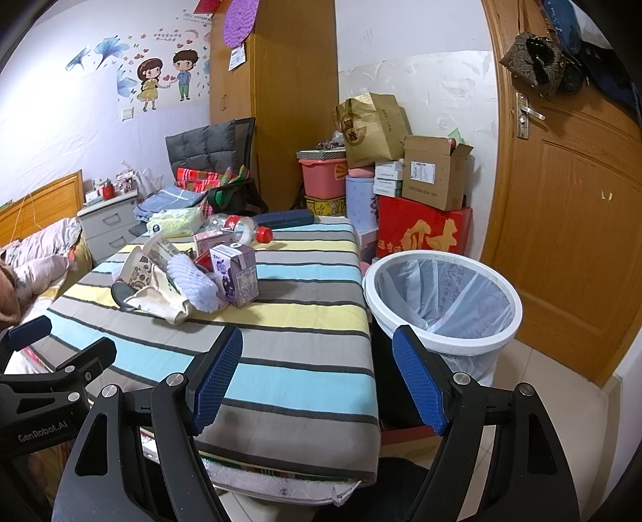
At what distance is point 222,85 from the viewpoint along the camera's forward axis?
115.0cm

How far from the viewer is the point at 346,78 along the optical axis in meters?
1.097

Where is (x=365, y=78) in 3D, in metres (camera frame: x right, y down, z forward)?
(0.269, -0.992, 1.006)

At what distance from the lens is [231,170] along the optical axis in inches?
35.82

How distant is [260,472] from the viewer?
12.4cm

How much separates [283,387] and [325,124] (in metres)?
1.367

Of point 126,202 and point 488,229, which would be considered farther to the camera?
point 126,202

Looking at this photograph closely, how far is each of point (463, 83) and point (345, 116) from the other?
1.780 feet

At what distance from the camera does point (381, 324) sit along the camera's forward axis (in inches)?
11.01

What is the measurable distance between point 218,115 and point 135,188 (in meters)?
0.704

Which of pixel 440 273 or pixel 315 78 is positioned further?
pixel 315 78

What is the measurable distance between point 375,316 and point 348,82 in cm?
136.9

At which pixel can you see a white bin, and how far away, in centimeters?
[441,305], 42.4 centimeters

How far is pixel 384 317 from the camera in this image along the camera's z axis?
26.8cm

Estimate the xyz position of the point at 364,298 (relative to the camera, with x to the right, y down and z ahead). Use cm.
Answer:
(6.5, 4.2, 31.5)

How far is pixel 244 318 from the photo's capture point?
277mm

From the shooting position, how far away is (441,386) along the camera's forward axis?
2.71 inches

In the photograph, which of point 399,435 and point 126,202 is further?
point 126,202

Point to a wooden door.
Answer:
(570, 241)
